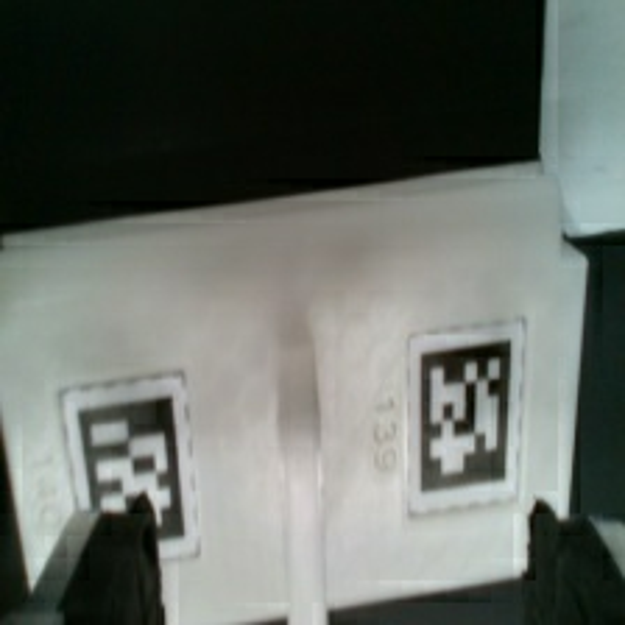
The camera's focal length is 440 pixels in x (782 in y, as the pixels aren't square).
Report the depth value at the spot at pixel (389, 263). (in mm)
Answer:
93 mm.
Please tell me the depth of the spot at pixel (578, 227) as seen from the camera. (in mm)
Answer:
107 mm.
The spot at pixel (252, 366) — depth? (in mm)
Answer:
96 mm.
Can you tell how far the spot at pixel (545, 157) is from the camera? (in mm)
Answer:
103 mm.
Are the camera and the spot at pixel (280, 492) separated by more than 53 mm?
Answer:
Yes.
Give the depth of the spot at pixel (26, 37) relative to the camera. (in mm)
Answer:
92 mm.
